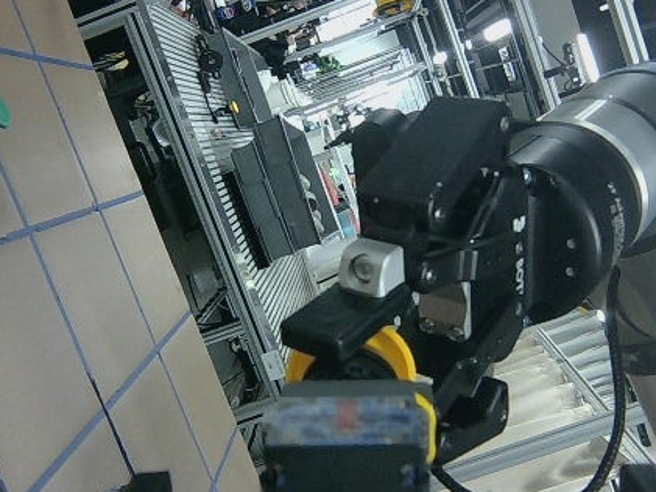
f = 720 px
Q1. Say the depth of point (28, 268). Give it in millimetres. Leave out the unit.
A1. 850

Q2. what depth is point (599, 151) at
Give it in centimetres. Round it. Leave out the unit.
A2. 35

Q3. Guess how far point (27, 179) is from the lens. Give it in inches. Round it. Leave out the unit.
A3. 36

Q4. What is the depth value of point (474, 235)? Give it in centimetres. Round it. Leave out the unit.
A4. 29

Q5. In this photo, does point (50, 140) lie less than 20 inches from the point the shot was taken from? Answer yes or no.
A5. no

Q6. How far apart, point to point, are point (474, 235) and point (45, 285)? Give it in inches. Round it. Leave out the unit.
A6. 28

